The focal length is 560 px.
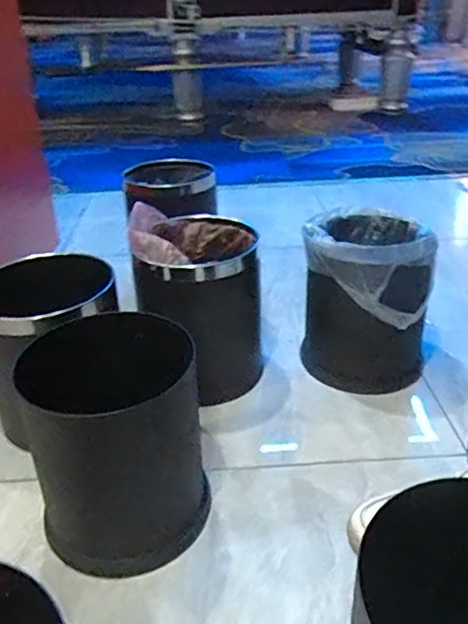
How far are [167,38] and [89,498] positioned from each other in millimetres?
2474

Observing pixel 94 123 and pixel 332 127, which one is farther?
pixel 332 127

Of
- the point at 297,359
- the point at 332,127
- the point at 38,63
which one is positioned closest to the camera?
the point at 297,359

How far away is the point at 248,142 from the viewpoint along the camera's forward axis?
259.2 cm

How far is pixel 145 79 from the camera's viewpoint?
2639 mm

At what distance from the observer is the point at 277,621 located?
65.6cm

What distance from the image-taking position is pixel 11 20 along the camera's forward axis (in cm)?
115.1

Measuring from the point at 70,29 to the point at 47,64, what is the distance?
0.242 m

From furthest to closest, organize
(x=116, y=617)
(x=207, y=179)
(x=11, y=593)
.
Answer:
(x=207, y=179), (x=116, y=617), (x=11, y=593)

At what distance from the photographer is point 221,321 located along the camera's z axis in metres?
0.880

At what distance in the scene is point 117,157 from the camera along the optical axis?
230.7cm

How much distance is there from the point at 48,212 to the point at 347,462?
3.530 ft

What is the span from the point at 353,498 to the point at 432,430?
19.9 centimetres

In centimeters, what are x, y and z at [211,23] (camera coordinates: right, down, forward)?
(-10.4, -131.2, 246.2)

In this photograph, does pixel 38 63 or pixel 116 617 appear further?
pixel 38 63

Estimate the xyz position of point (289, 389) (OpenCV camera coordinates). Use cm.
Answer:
(10.0, 13.7, 101.2)

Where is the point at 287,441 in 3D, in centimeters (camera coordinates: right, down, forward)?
(8.3, 20.2, 89.2)

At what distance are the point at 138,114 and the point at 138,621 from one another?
231.6 cm

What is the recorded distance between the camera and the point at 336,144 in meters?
2.557

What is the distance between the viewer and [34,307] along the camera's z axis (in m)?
0.935

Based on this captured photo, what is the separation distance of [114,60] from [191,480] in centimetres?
241.7

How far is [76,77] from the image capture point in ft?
8.289

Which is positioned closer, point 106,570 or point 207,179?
point 106,570
